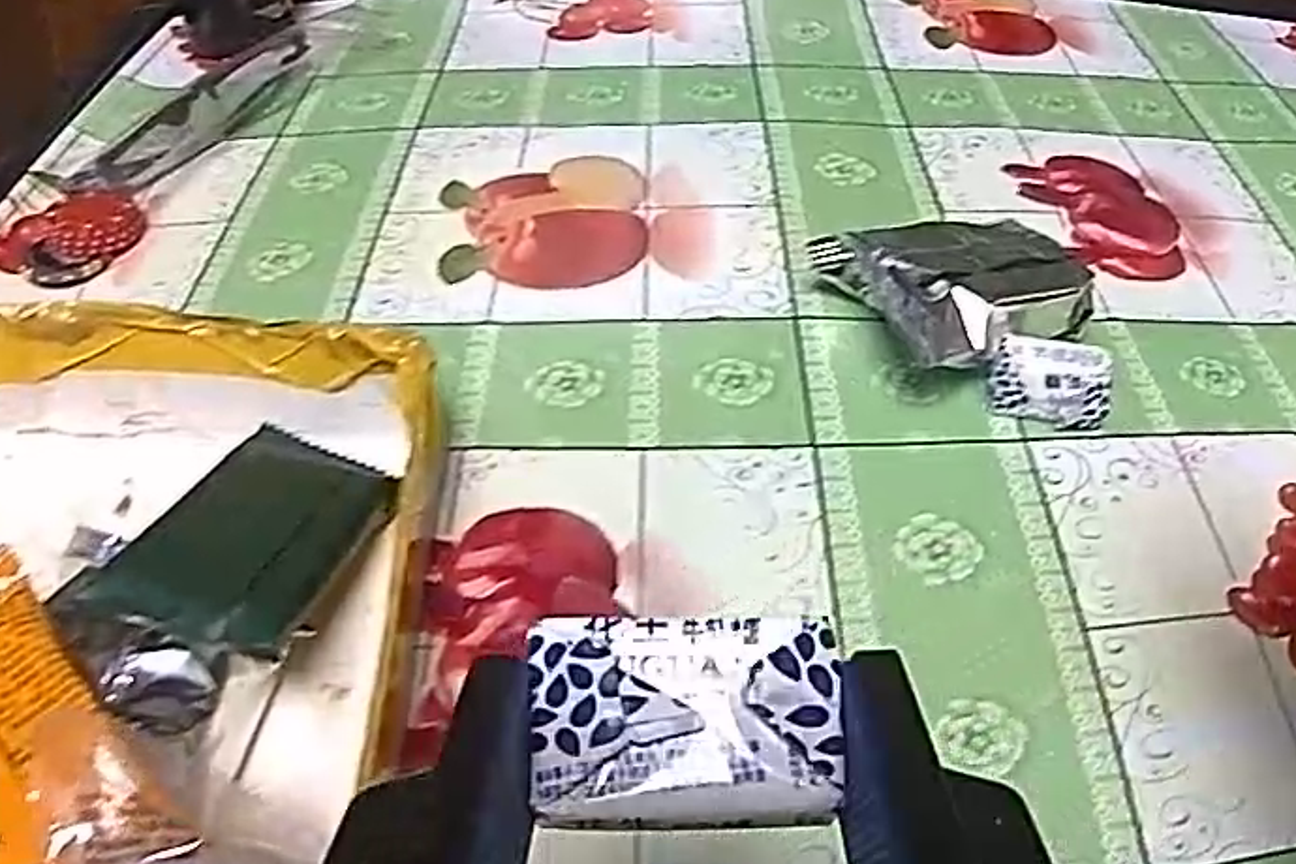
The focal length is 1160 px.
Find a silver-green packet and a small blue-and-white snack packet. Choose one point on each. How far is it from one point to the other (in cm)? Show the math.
Silver-green packet: at (956, 277), depth ~ 33.2 cm
Small blue-and-white snack packet: at (688, 722), depth ~ 11.2 cm
Offset in the image plane ~ 10.4 cm
Depth offset = 33.2 - 11.2 = 22.0 cm
Distance = sqrt(offset in the image plane**2 + depth offset**2) = sqrt(10.4**2 + 22.0**2) = 24.3 cm
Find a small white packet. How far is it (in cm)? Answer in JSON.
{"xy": [1050, 380], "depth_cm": 31.4}
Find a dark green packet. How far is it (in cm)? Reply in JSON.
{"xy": [243, 549], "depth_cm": 24.6}
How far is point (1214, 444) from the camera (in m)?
0.32
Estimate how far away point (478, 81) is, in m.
0.50
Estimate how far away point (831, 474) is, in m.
0.31
